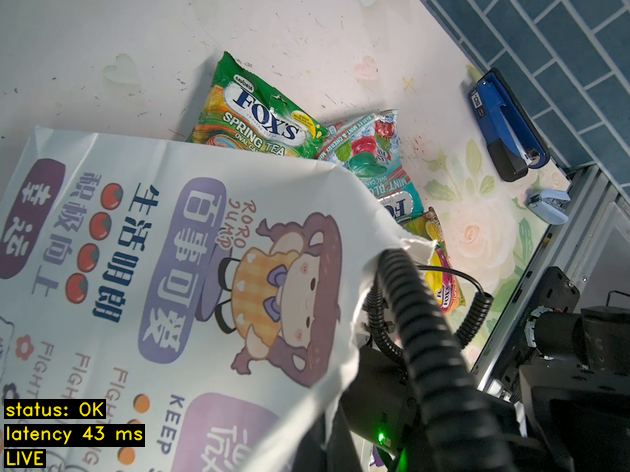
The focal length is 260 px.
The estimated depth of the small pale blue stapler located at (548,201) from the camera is 41.2 centimeters.
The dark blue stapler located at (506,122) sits 40.4 centimeters from the camera.
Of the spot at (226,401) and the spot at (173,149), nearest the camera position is the spot at (226,401).
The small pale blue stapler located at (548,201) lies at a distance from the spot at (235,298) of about 50.4 centimeters.
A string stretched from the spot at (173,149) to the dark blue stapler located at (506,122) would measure 45.8 centimeters.
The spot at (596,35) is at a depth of 37.7 centimeters.
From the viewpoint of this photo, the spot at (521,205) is 42.8 centimeters away.
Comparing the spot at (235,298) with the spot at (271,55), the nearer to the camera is the spot at (235,298).
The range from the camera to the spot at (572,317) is 32.8 centimeters.
